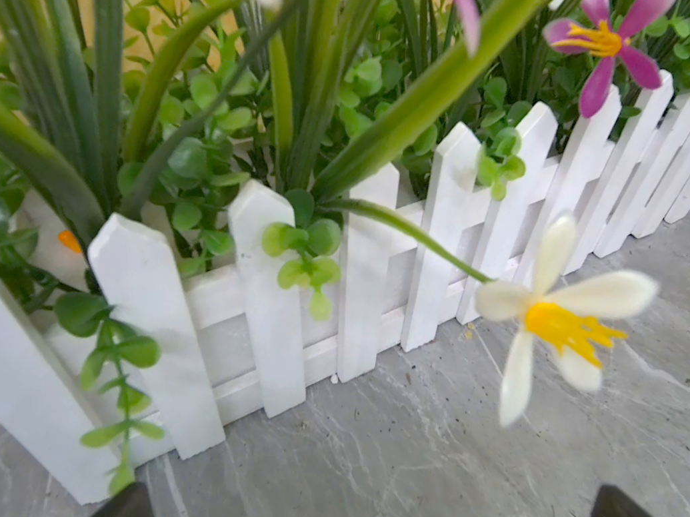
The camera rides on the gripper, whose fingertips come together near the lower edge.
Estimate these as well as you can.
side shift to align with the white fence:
left by 4.5 cm
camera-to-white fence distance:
17.3 cm
